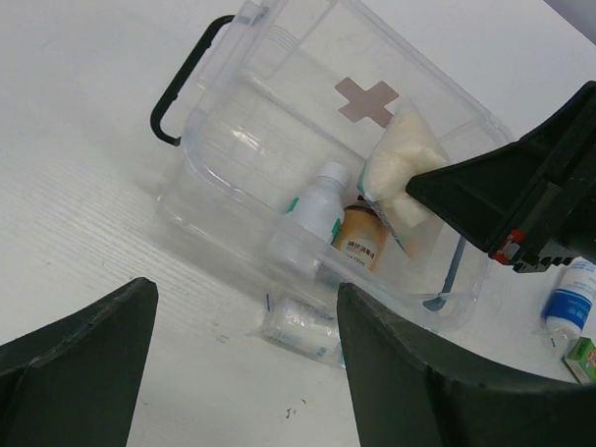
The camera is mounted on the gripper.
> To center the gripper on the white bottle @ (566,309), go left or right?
right
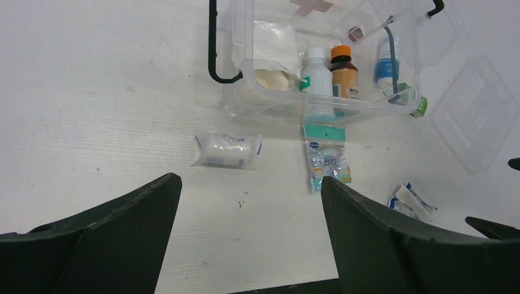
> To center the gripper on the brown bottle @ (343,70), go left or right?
right
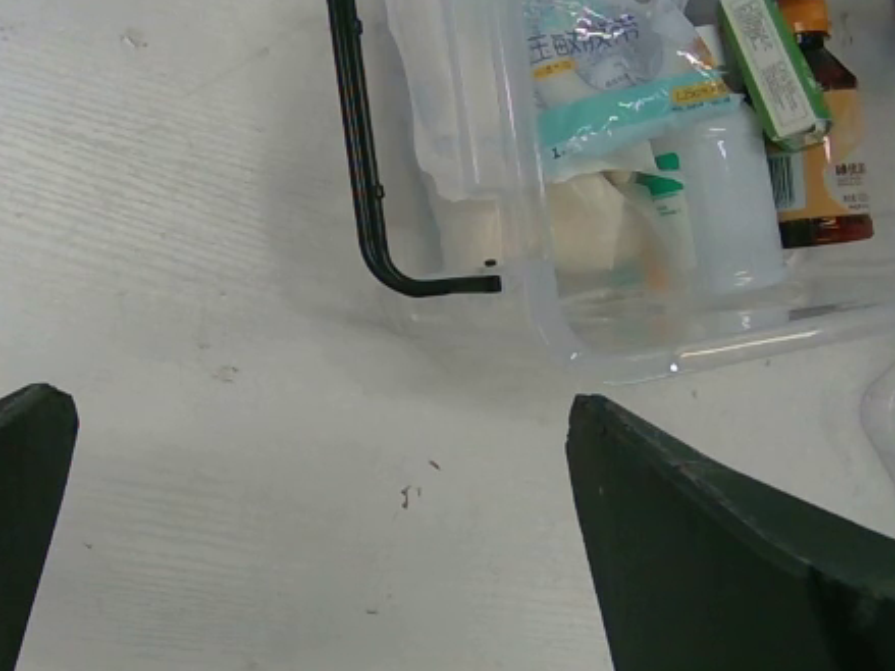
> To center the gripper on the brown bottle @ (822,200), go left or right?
right
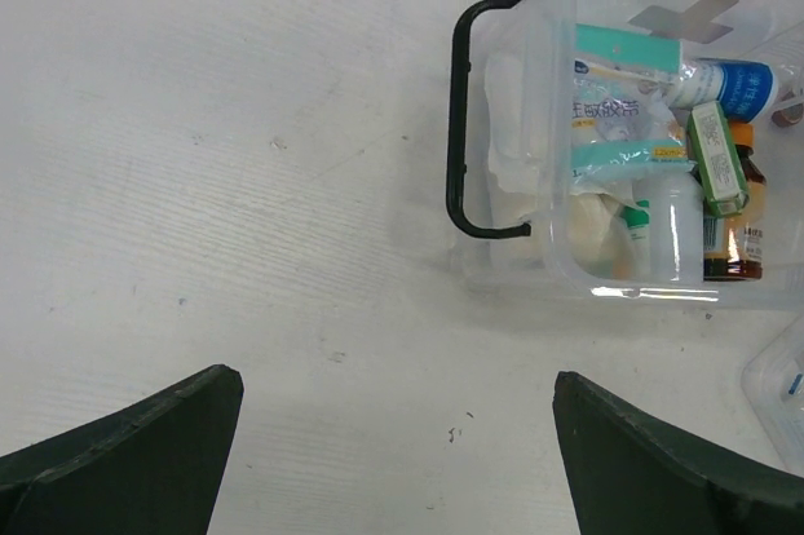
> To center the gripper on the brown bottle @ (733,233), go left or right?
right
